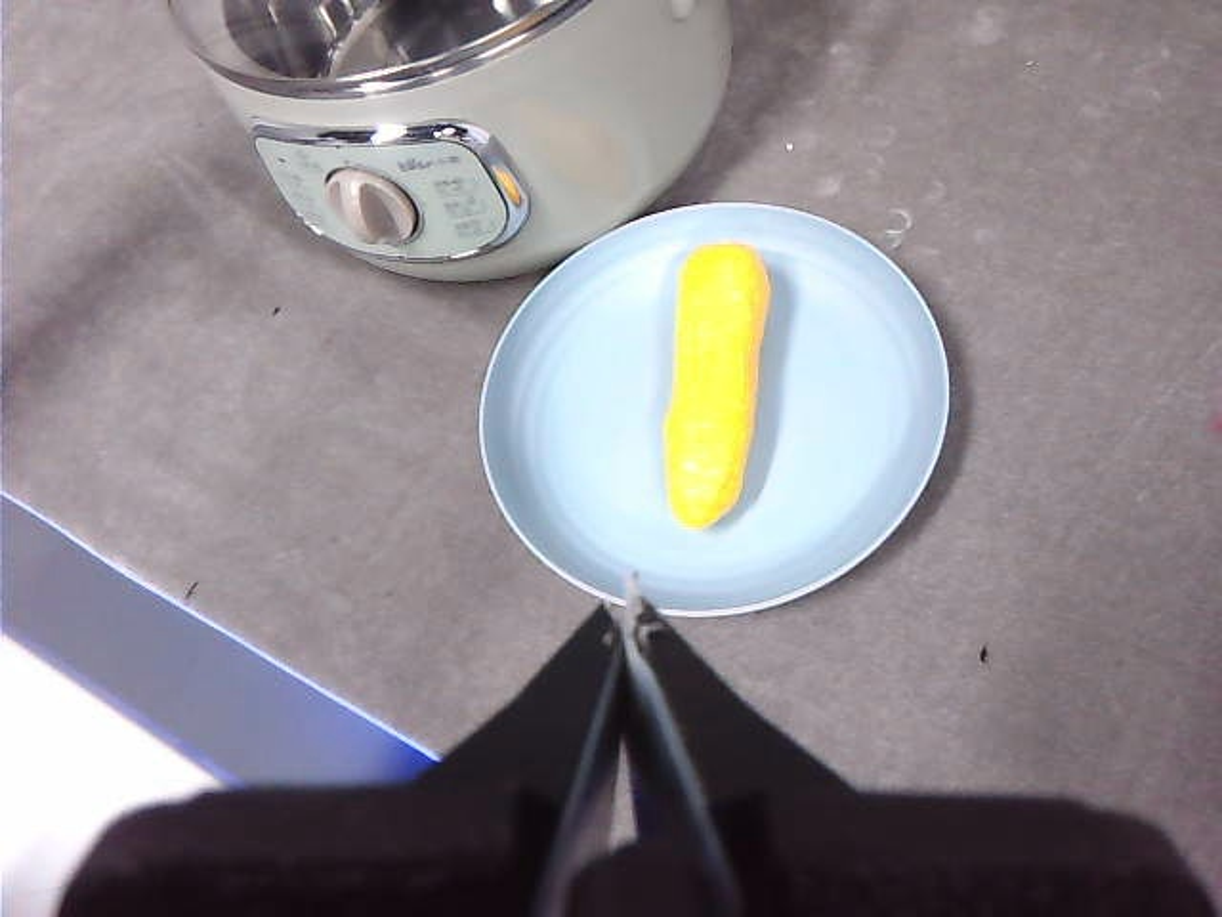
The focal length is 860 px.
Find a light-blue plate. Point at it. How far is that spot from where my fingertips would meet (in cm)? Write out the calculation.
Where the fingertips would meet: pixel (625, 622), depth ≈ 13.4 cm
Light-blue plate: pixel (860, 402), depth ≈ 37.2 cm
Ahead = object depth − fingertip depth = 37.2 − 13.4 = 23.8 cm
Right of the fingertips ≈ 10.1 cm
Down from the fingertips ≈ -4.9 cm
Total distance = √(ahead² + right² + down²) = √(23.8² + 10.1² + (-4.9)²) = 26.3 cm
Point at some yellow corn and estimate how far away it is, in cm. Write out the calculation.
Location: (715, 381)
Edge pixels: (700, 530), (729, 243)
Size in pixels = √((729 − 700)² + (530 − 243)²) = 288 px
True size ≈ 12.8 cm
Depth = focal length × true size ÷ size in pixels = 860 × 12.8 ÷ 288 = 38.2 cm
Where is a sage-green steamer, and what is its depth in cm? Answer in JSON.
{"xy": [592, 134], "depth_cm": 37.0}
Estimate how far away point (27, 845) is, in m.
0.364
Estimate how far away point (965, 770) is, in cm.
30.6
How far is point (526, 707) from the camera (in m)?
0.094
